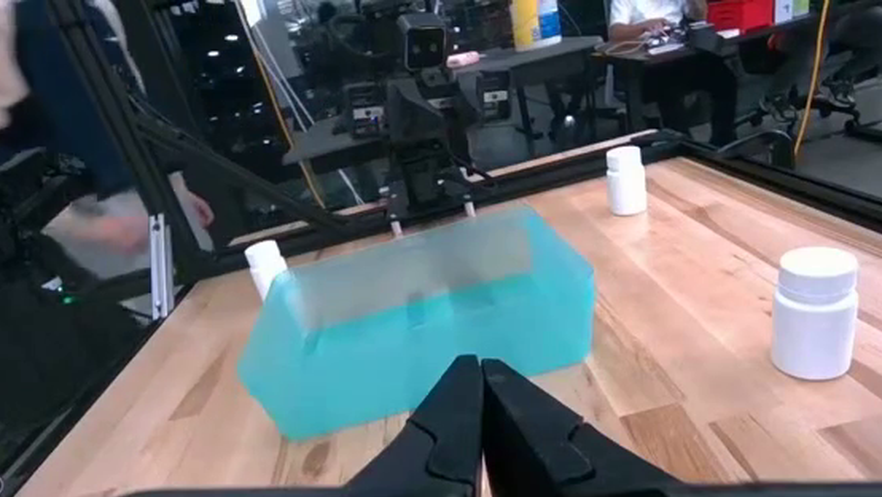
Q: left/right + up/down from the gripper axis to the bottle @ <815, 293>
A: right 19.3 cm, then down 4.5 cm
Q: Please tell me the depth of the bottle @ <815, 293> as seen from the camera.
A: 27.6 cm
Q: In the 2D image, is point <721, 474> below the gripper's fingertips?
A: yes
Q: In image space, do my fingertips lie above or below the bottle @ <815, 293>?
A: below
